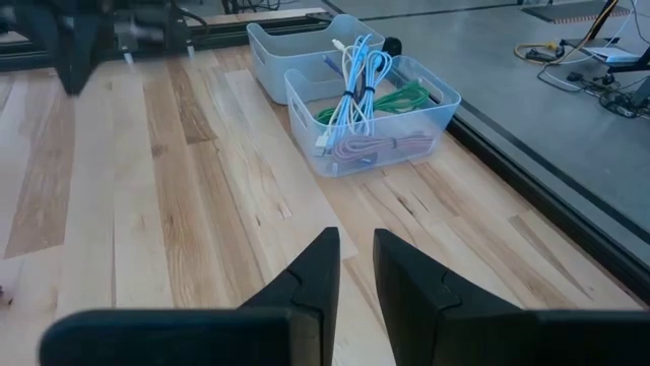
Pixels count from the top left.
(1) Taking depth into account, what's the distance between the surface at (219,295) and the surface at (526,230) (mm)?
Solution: 329
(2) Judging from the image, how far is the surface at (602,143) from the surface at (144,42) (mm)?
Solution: 2591
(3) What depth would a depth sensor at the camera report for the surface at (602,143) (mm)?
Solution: 2093
